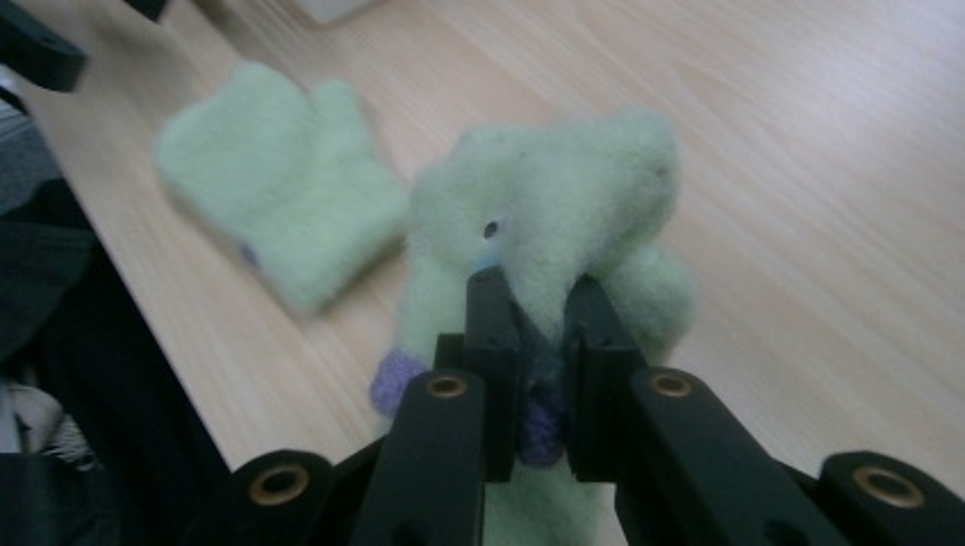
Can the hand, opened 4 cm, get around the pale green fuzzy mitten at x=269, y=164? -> nope
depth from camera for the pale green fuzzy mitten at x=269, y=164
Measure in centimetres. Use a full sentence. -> Seen from the camera, the pale green fuzzy mitten at x=269, y=164 lies at a depth of 19.4 cm.
